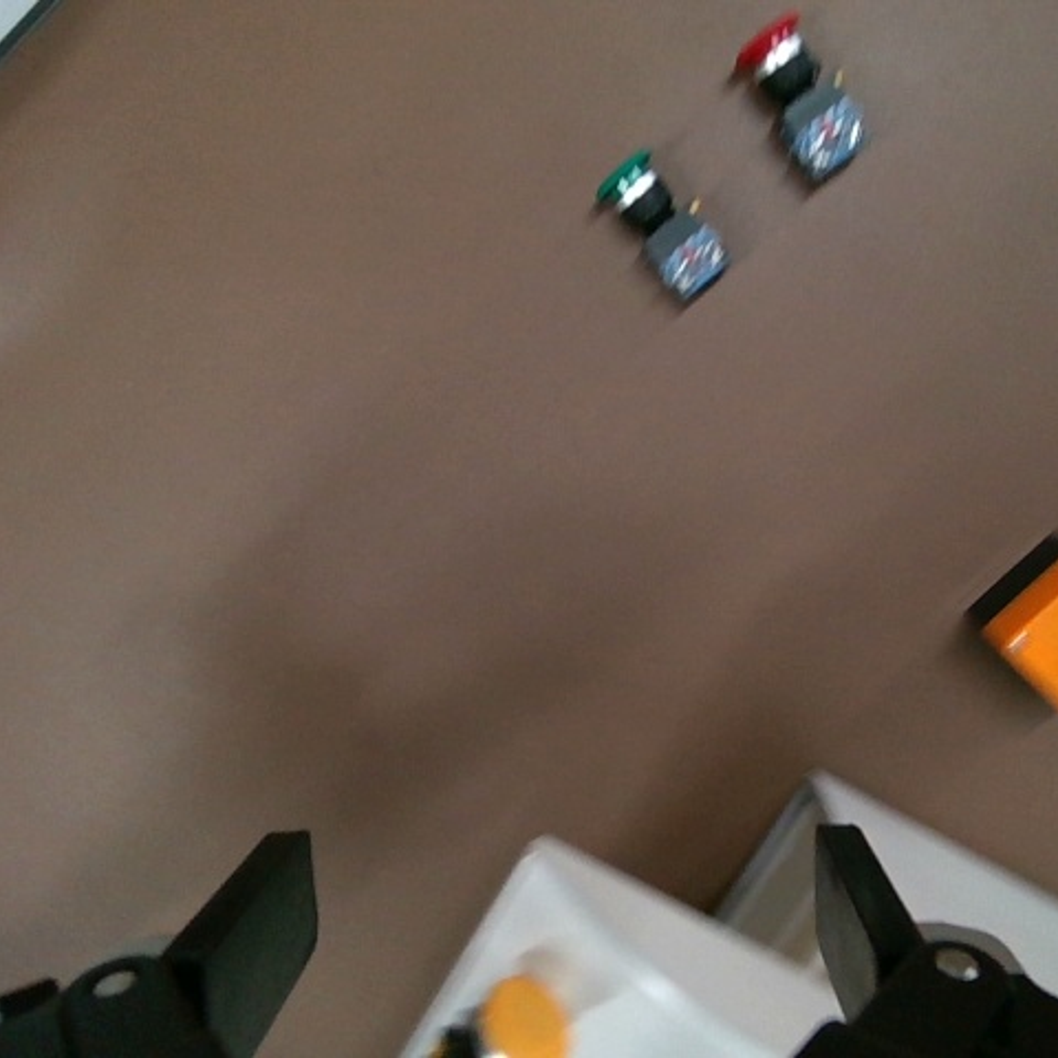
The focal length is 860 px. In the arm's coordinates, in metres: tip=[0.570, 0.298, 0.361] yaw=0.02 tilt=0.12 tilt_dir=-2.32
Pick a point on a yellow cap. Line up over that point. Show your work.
Yellow cap: pixel (521, 1023)
Where the gripper would land: (650, 507)
Gap right in the picture ≈ -0.034 m
Gap up in the picture ≈ -0.139 m
Picture right, in the arm's axes = (cos(yaw), sin(yaw)) = (cos(0.02), sin(0.02)) = (1.000, 0.020)
Picture up, in the arm's axes = (-sin(yaw), cos(yaw)) = (-0.020, 1.000)
Move = gap right * picture right + gap up * picture up = -0.034 * (1.000, 0.020) + (-0.139) * (-0.020, 1.000) = (-0.031, -0.140) m
New position = tip + move = (0.570, 0.298) + (-0.031, -0.140) = (0.539, 0.158) m
Length of the move = sqrt((-0.031)^2 + (-0.140)^2) = 0.143 m
Lined up before the move (within 0.02 m)? 0.143 >= 0.02, so no
